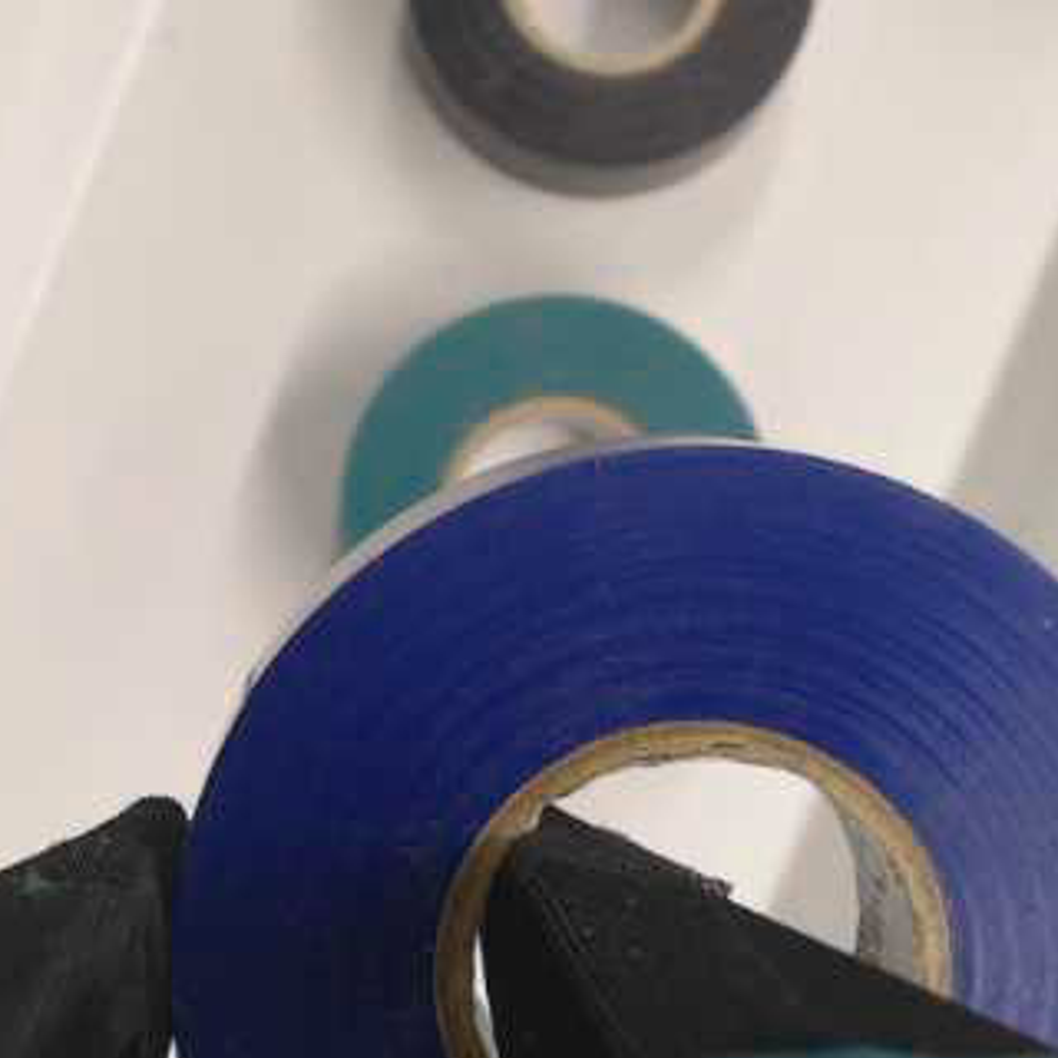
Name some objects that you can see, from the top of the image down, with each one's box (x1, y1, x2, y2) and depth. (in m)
- black tape roll: [410, 0, 810, 195], 0.344 m
- teal tape roll: [341, 294, 757, 546], 0.343 m

